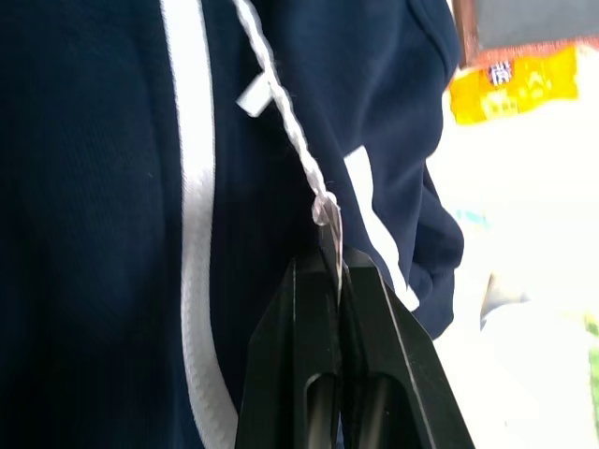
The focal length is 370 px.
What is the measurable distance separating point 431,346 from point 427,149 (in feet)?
0.340

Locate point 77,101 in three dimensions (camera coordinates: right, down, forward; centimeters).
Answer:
(-4.3, -2.4, 7.2)

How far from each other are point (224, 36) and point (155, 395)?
85 mm

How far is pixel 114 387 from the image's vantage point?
7.9 cm

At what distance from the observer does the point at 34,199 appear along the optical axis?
0.229 feet

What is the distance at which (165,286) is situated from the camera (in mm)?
86

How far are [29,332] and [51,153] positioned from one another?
3.6 centimetres

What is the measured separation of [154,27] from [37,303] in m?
0.062

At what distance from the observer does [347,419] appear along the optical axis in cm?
6.8

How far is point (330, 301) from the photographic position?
0.068m

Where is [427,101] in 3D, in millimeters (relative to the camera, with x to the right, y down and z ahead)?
(51, -47, 141)

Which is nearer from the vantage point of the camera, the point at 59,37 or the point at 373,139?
the point at 59,37

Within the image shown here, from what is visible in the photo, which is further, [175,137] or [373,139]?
[373,139]

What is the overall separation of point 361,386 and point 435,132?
0.119 metres

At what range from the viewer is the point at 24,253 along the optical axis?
2.79 inches

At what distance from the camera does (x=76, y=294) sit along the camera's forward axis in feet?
0.240

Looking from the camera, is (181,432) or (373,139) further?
(373,139)

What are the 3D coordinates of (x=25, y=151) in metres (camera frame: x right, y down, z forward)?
(-0.051, -0.014, 0.069)

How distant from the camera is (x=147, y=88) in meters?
0.080

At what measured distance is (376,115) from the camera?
121 millimetres

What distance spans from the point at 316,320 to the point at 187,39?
0.067 meters
